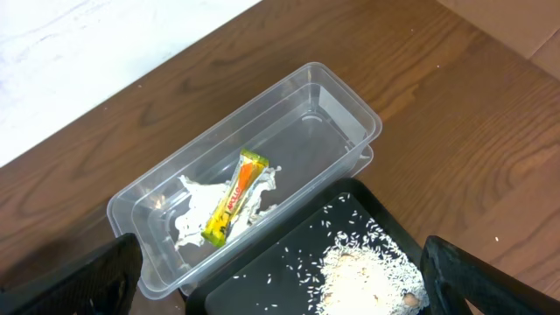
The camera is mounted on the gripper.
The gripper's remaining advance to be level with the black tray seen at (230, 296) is 19cm.
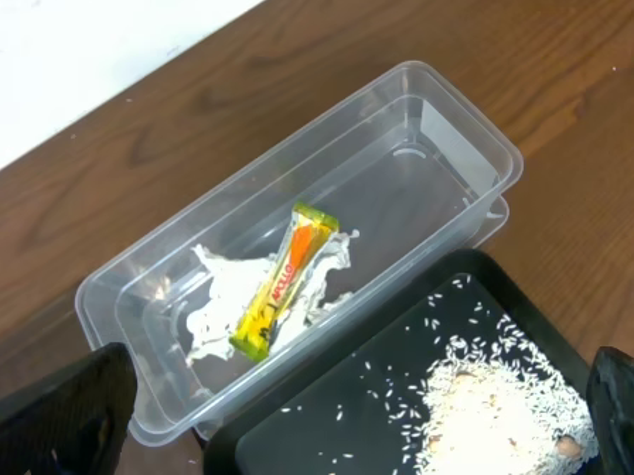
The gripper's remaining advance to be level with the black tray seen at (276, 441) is 19cm.
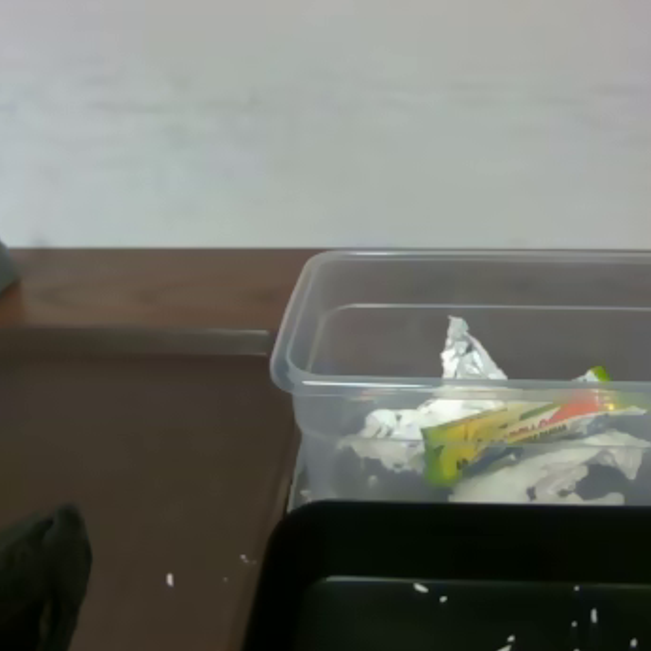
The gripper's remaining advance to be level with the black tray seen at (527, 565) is 14cm.
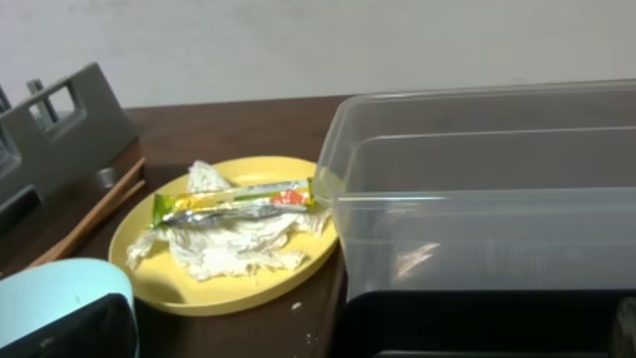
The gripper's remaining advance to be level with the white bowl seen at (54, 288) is 18cm.
